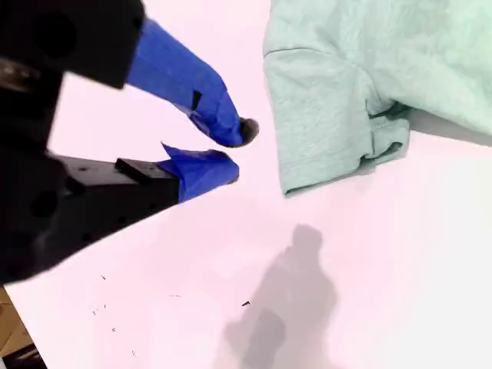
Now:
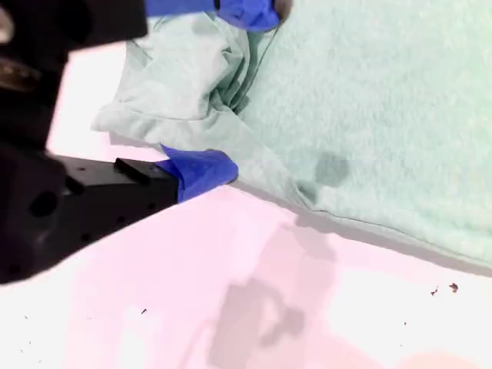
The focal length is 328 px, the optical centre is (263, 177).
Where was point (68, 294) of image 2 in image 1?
[154, 268]
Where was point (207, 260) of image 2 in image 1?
[348, 270]
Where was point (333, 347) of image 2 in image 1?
out of view
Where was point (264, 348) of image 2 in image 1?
out of view
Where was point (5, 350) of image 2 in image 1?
[72, 312]
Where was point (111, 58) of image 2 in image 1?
[242, 11]
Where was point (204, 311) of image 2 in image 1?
[336, 334]
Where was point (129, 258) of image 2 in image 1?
[234, 243]
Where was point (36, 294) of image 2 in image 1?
[116, 260]
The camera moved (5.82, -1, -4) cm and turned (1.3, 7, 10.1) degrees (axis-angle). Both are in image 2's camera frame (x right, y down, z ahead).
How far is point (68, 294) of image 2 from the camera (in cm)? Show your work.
Same point in image 1: (154, 268)
Lens distortion: too large to triangulate
Depth ≈ 25.1 cm
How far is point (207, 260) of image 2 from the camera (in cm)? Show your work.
Same point in image 1: (348, 270)
Lens distortion: too large to triangulate
Depth ≈ 18.8 cm
